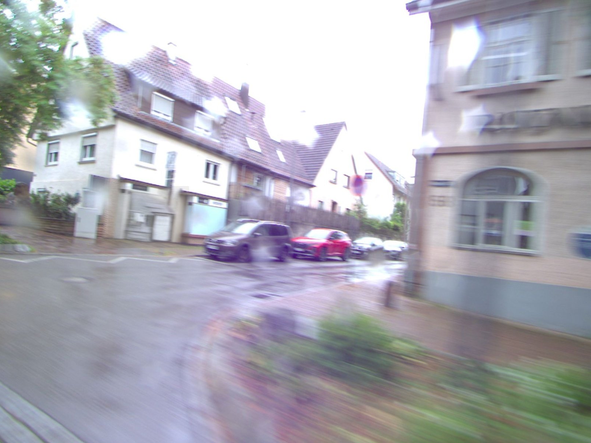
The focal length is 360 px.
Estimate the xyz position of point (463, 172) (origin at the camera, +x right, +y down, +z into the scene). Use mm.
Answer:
(3749, -1055, 8379)

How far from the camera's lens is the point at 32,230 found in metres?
15.6

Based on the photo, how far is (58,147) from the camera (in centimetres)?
1966

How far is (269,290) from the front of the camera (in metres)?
8.55

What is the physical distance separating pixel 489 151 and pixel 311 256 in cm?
1550

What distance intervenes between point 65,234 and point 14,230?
77.6 inches

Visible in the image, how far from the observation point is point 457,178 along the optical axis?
332 inches

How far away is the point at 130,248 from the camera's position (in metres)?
13.6

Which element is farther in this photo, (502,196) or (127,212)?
(127,212)

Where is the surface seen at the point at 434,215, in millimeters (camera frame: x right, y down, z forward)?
(3197, -133, 8606)

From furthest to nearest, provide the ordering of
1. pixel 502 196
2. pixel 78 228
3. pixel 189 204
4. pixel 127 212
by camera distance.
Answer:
1. pixel 189 204
2. pixel 127 212
3. pixel 78 228
4. pixel 502 196

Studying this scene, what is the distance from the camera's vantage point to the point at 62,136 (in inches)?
757

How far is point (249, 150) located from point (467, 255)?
18517mm

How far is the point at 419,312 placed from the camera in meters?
7.34

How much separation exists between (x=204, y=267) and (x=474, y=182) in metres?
7.71

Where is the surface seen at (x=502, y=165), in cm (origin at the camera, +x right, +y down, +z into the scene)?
(147, -38, 268)

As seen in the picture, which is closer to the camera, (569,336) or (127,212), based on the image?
(569,336)

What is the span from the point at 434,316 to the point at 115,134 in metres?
15.1

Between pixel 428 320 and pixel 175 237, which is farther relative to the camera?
pixel 175 237

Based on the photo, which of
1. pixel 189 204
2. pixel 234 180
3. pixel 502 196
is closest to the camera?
pixel 502 196

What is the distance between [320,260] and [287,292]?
32.2 ft

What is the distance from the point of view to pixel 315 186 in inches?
1154

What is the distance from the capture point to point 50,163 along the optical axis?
2016 centimetres
